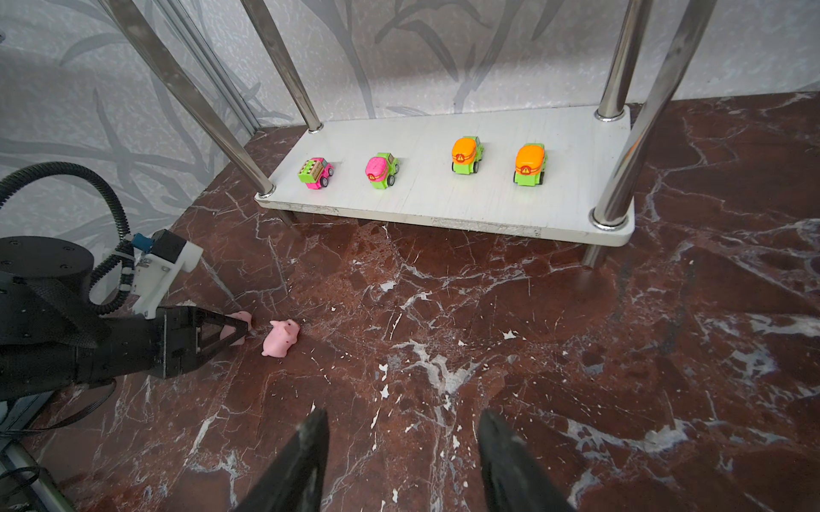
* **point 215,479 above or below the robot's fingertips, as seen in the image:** Below.
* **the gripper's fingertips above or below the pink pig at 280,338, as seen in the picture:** Below.
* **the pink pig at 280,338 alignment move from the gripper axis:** 141 millimetres to the left, 153 millimetres down.
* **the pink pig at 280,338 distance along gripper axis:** 213 millimetres.
